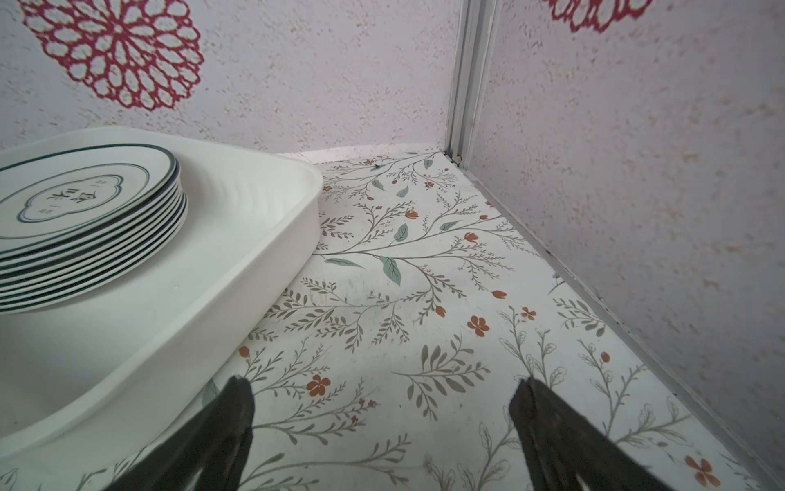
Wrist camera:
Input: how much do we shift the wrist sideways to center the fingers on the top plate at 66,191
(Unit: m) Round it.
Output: 0.32 m to the left
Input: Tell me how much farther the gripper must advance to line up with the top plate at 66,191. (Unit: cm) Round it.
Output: 20 cm
